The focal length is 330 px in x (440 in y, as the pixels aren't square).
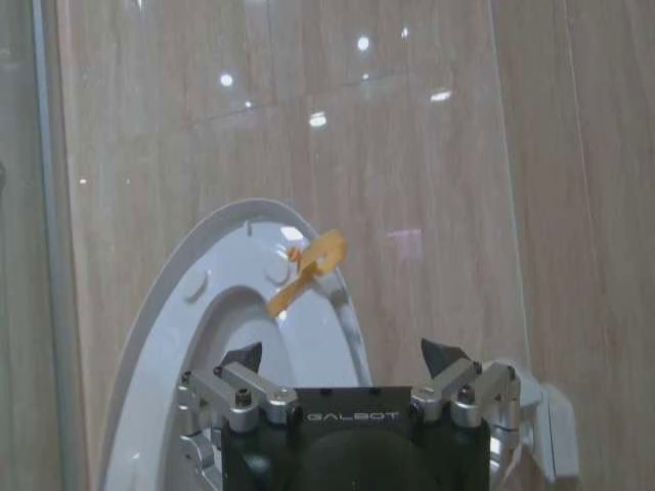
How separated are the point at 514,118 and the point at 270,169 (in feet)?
1.687

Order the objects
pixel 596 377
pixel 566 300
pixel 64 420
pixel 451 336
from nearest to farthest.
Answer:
pixel 596 377, pixel 566 300, pixel 451 336, pixel 64 420

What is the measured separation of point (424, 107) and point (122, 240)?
771 millimetres

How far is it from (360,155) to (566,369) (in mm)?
483

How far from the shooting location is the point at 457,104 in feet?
2.306

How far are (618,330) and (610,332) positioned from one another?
16mm

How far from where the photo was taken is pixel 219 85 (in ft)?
2.599

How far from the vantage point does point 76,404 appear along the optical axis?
839mm

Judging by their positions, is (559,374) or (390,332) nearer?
(559,374)

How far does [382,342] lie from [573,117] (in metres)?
0.454

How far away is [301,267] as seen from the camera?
44.2 cm

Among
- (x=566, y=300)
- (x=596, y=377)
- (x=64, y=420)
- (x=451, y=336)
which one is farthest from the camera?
(x=64, y=420)

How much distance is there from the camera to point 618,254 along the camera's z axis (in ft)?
1.274

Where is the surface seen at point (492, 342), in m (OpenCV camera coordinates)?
(0.339, 0.145, 0.683)

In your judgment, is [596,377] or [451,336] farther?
[451,336]

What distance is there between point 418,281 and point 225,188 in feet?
1.549

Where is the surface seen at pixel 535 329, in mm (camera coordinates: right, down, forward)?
(395, 116, 629)

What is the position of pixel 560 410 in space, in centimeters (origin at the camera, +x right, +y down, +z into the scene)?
(37.2, 19.6, 52.8)

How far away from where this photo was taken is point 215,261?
49.5cm

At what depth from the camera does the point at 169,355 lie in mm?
474

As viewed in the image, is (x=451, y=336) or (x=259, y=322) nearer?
(x=259, y=322)

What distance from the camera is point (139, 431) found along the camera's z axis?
45.0 centimetres

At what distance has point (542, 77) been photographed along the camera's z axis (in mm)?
520
